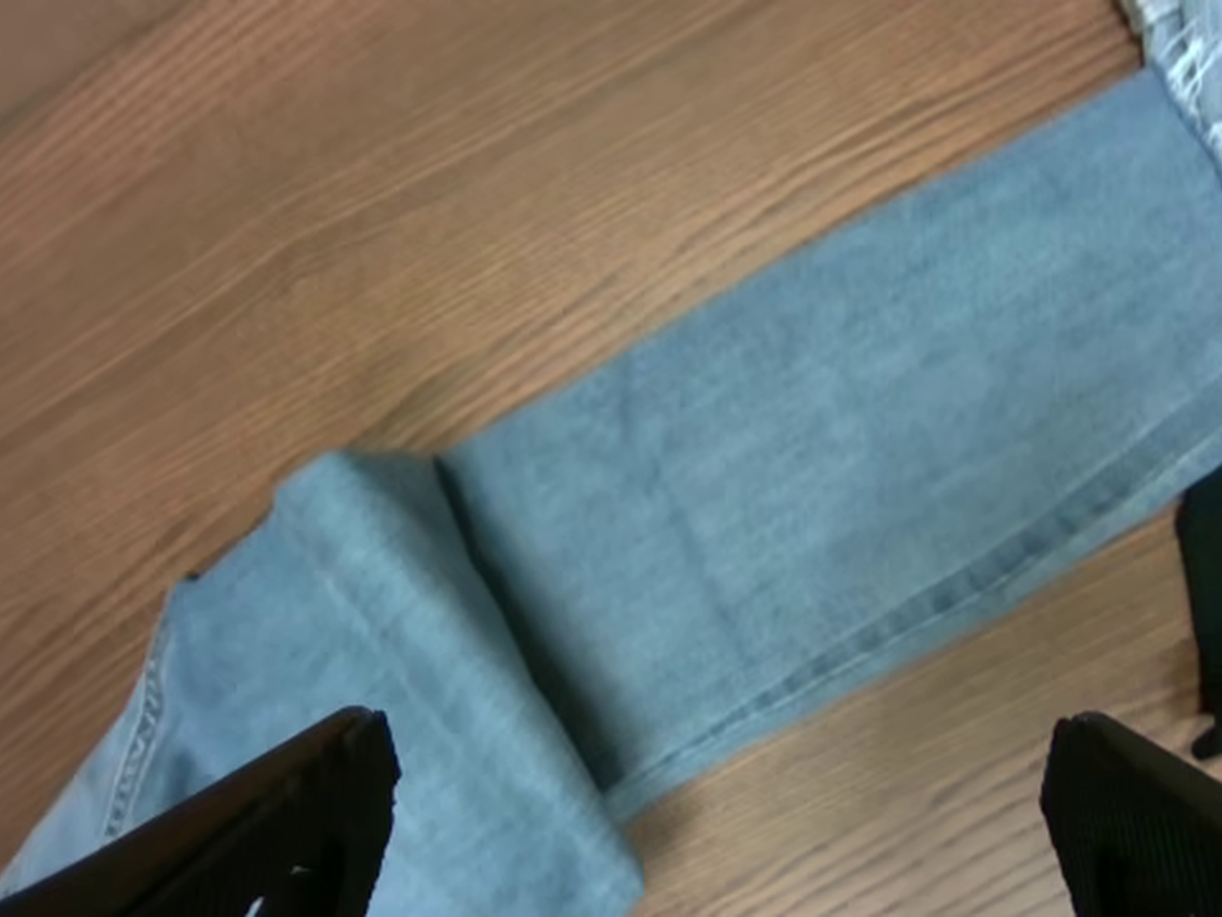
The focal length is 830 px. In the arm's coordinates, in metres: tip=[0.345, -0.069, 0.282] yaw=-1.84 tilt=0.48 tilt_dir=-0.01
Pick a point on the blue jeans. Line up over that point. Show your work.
Blue jeans: pixel (599, 589)
Spot straight below the gripper: (801, 551)
Error right in the picture ≈ -0.097 m
Error up in the picture ≈ -0.021 m
Picture right, in the arm's axes = (cos(yaw), sin(yaw)) = (cos(-1.84), sin(-1.84)) = (-0.266, -0.964)
Picture up, in the arm's axes = (-sin(yaw), cos(yaw)) = (0.964, -0.266)
Move = error right × picture right + error up × picture up = -0.097 × (-0.266, -0.964) + (-0.021) × (0.964, -0.266) = (0.006, 0.099) m
Goal = tip + move = (0.345, -0.069) + (0.006, 0.099) = (0.351, 0.030) m
Distance to move = √(0.006² + 0.099²) = 0.099 m
Already lined up (within 0.02 m)? 0.099 ≥ 0.02, so no
